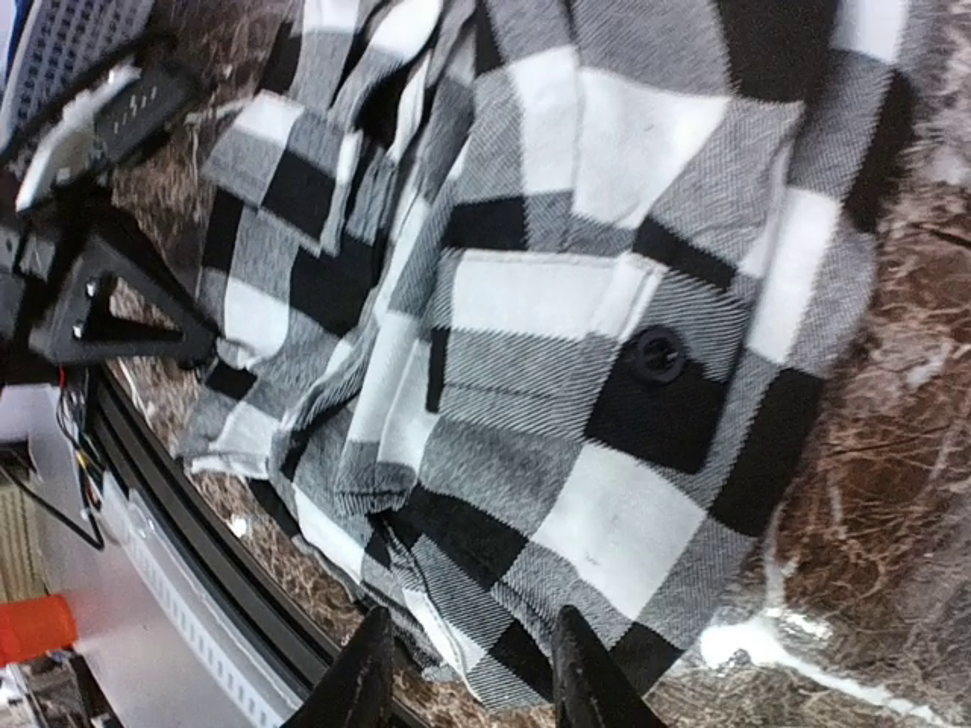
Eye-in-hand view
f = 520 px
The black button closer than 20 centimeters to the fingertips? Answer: yes
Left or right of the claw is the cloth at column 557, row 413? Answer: right
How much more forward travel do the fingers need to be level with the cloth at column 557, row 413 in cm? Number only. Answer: 4
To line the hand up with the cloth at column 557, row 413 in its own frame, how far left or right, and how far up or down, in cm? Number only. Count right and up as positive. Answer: (2, 3)
